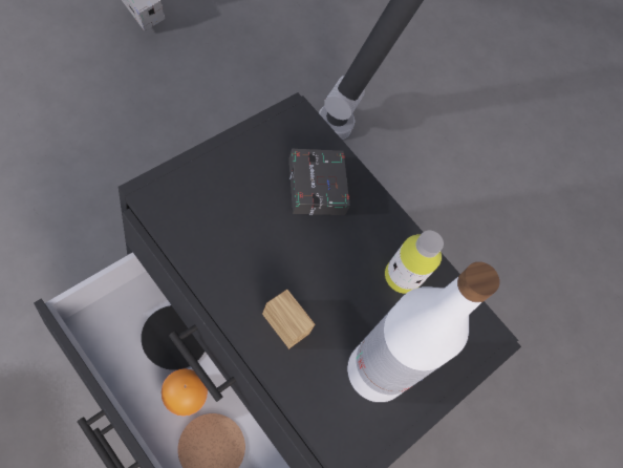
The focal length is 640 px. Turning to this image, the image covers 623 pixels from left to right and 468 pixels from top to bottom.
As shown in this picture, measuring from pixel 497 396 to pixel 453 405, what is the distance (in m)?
0.581

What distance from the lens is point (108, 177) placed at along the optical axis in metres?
1.366

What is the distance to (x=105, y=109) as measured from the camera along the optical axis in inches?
56.67

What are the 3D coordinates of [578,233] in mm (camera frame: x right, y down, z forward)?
(641, -1, 1547)

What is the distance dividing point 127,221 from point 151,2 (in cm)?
81.6

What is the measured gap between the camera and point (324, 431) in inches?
29.39

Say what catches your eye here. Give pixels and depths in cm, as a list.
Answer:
- bottle [419,335]: 60.0 cm
- block [287,318]: 75.9 cm
- box [319,182]: 86.4 cm
- coaster [160,341]: 97.9 cm

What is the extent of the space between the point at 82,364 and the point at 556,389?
97.3 centimetres

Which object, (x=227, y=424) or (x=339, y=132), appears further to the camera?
(x=339, y=132)

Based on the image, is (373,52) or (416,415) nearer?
(416,415)

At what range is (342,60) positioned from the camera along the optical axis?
1.643 meters

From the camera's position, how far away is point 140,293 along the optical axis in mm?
1010

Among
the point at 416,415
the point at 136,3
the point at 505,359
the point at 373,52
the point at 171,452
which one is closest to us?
the point at 416,415

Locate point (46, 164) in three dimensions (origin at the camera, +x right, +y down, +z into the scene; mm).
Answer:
(-558, -147, 1351)

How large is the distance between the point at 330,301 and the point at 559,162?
1.049 meters

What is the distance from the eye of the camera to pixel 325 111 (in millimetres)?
1515

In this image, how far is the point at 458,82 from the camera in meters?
1.689

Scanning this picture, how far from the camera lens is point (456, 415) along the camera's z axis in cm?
128.5
